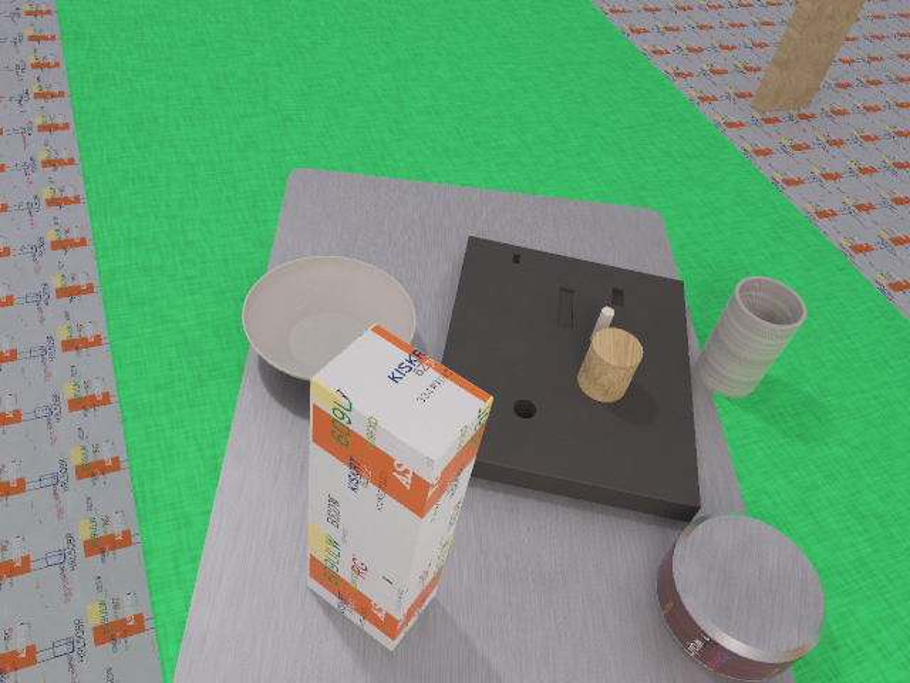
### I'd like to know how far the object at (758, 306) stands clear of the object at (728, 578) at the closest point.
117mm

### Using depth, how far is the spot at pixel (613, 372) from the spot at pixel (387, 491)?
225mm

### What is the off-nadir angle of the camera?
43 deg

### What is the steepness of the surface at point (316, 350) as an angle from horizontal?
0 deg

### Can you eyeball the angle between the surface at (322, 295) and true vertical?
54 deg

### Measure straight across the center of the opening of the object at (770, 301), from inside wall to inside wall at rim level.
43mm

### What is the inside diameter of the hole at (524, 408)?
15mm

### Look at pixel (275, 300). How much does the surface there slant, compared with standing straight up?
48 deg

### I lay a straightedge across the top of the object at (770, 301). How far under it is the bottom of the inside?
71mm

